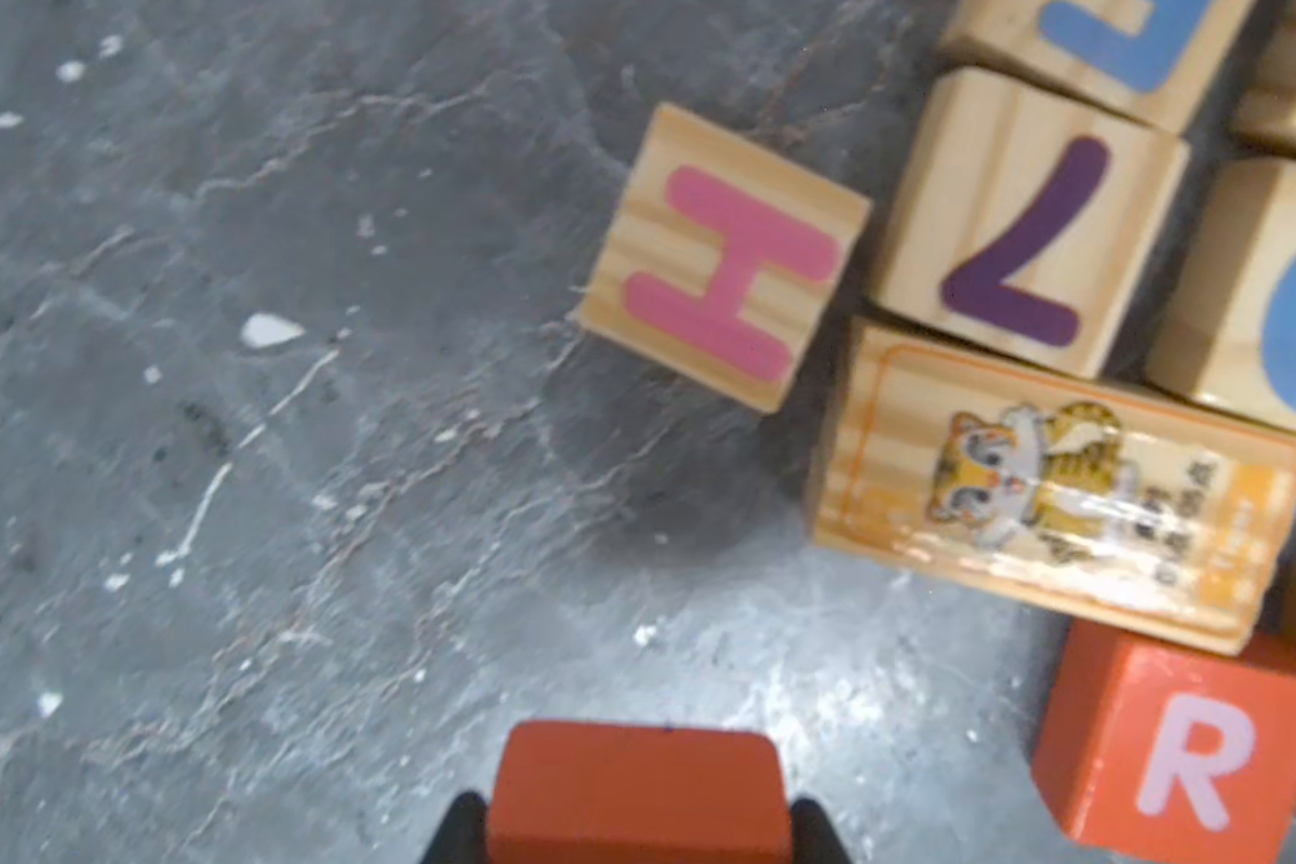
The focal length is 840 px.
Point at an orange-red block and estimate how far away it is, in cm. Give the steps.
Pixel: (1182, 738)
Endpoints: (1151, 859), (1203, 653)
Size in the image = √((1203 - 1151)² + (859 - 653)²) = 212 px
Physical size ≈ 2.9 cm
Depth = focal length · physical size / size in the image = 840 · 2.9 / 212 = 11.5 cm
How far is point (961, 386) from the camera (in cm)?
11.1
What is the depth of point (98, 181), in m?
0.131
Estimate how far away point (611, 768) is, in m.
0.089
